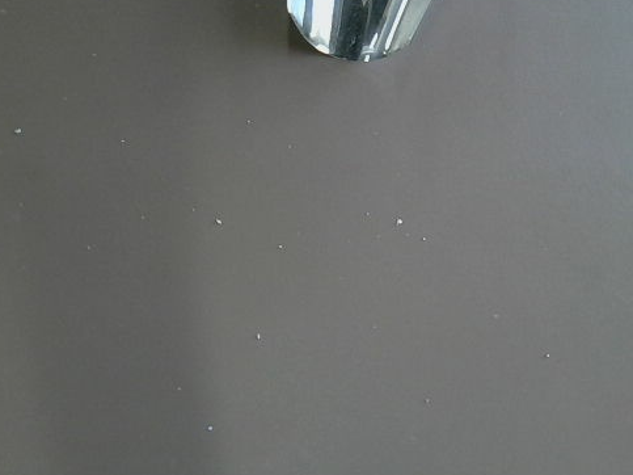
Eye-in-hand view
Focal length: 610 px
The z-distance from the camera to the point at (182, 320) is thirty-five centimetres.
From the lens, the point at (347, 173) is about thirty-four centimetres away.
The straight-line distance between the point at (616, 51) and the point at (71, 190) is thirty-two centimetres.
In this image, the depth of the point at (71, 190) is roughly thirty-four centimetres.
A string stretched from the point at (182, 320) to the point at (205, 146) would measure ten centimetres.
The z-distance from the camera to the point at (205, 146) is thirty-four centimetres.
